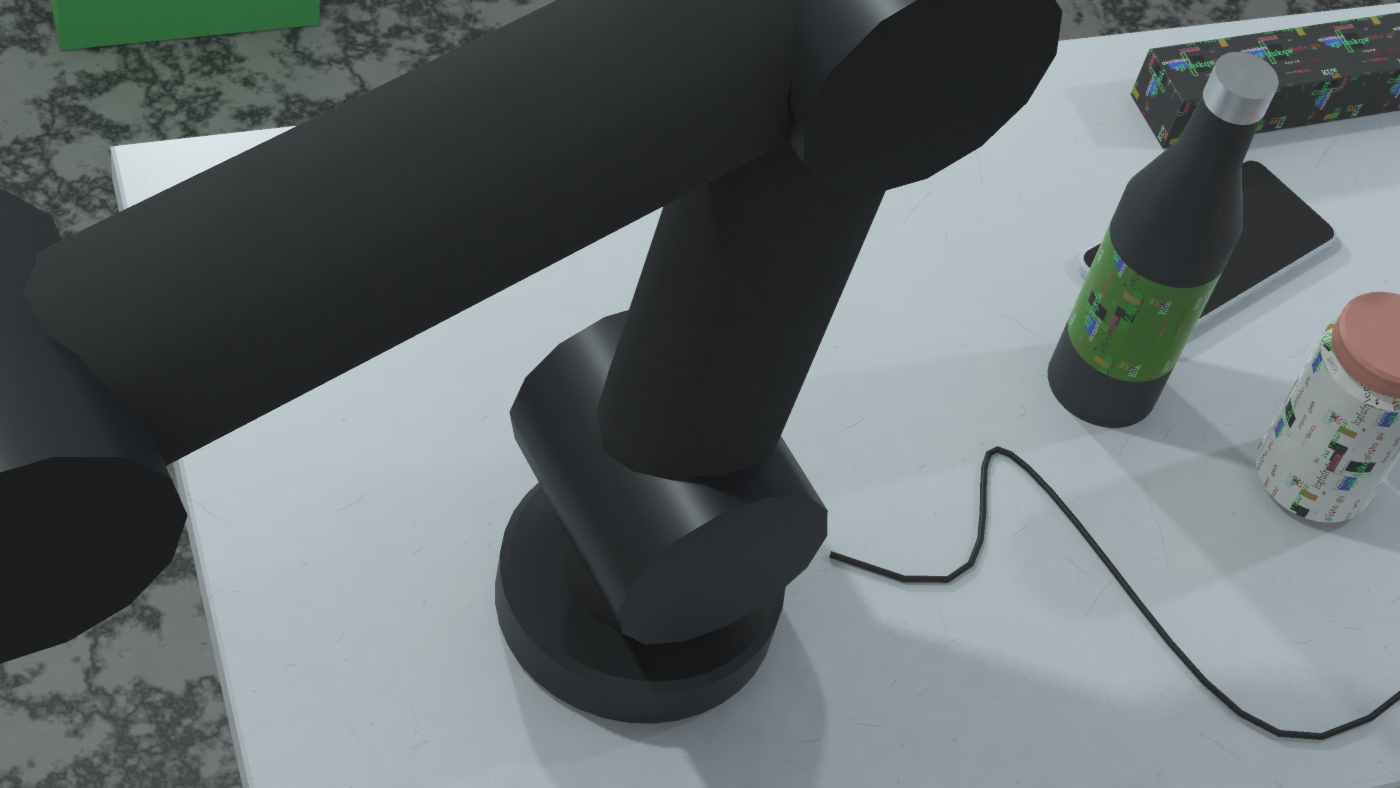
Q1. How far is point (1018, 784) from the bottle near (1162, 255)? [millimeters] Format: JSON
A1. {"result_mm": 262}

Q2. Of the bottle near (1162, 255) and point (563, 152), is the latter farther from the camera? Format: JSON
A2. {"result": false}

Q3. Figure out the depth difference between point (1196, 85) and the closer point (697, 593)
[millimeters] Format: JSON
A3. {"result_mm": 333}

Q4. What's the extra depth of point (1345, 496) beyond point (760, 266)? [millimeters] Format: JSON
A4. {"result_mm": 312}

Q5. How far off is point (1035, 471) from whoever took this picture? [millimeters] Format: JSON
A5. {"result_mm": 1228}

